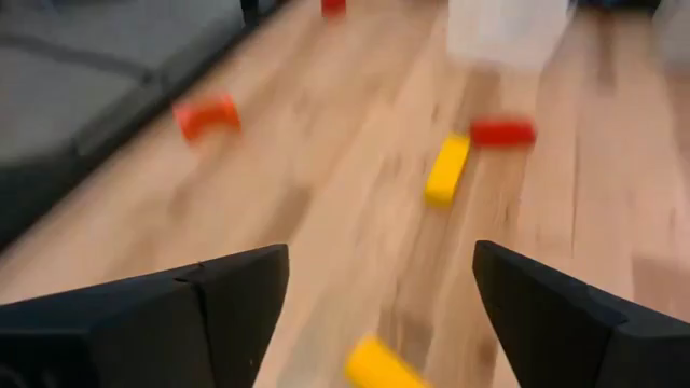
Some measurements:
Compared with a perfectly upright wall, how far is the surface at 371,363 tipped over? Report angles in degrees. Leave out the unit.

88

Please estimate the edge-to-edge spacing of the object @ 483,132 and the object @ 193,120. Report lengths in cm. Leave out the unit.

25.5

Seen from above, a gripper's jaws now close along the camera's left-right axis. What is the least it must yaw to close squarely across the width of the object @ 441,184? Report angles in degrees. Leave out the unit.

28

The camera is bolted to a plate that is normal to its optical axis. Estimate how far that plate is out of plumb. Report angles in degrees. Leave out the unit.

52

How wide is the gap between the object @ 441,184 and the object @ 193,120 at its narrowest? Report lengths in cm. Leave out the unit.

21.9

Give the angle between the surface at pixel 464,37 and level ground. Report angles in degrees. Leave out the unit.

88

